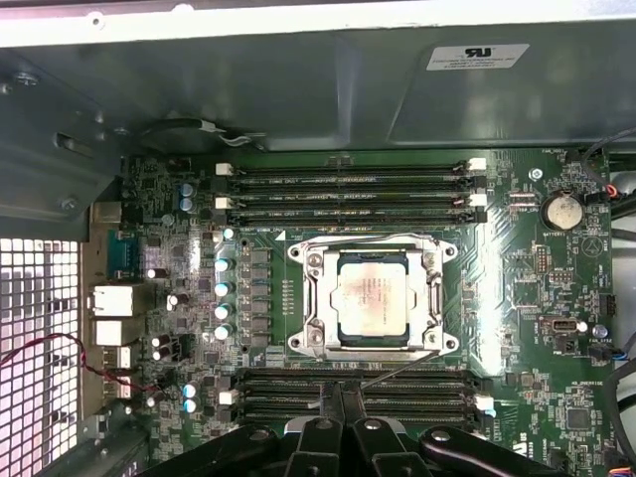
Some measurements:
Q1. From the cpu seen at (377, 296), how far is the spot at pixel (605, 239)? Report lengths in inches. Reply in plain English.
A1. About 5.6 inches, straight-line.

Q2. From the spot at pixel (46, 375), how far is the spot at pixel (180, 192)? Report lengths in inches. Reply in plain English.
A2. About 4.9 inches, straight-line.

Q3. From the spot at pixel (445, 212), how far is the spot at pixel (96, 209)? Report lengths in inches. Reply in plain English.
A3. About 8.1 inches, straight-line.

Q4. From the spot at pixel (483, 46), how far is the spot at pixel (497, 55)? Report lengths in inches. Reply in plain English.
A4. About 0.4 inches, straight-line.

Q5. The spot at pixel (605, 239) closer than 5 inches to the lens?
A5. No.

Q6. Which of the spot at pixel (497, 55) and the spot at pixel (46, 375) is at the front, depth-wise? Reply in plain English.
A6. Closer: the spot at pixel (497, 55)

